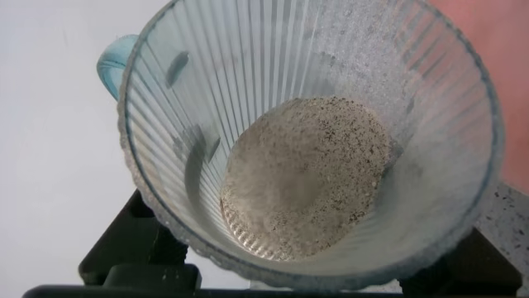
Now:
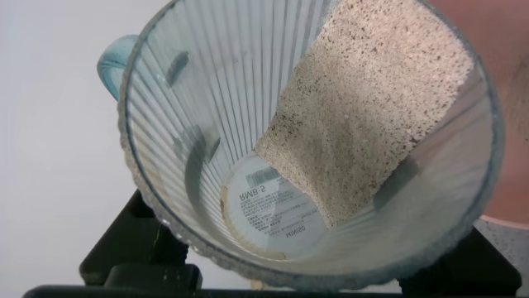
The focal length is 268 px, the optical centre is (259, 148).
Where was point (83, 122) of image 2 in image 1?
out of view
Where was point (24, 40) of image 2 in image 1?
out of view
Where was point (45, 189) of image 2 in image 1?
out of view
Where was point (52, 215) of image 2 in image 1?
out of view
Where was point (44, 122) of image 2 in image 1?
out of view
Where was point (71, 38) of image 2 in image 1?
out of view
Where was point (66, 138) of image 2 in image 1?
out of view
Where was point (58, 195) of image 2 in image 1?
out of view
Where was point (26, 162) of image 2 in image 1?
out of view
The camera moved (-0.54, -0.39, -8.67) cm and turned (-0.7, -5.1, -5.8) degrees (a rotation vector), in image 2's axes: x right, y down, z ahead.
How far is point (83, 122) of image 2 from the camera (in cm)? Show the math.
Same point in image 1: out of view, so can't triangulate
Estimated depth ≈ 34.5 cm
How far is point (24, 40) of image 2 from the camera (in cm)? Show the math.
Same point in image 1: out of view, so can't triangulate
Estimated depth ≈ 32.3 cm
